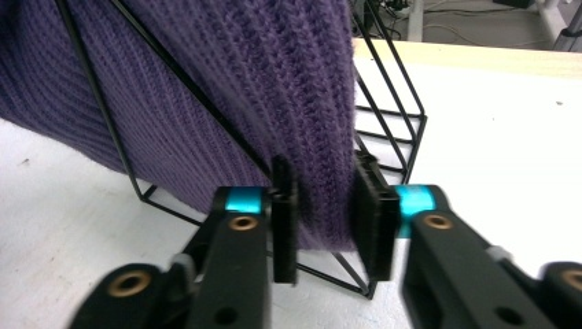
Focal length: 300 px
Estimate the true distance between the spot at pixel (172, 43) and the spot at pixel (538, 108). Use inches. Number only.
11.2

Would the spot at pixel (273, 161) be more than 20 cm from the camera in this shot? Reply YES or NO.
NO.

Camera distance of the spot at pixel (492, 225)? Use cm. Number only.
18.6

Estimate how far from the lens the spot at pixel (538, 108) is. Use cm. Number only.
24.3

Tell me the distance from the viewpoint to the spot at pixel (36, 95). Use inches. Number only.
5.7

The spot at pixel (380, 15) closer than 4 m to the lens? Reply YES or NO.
YES.

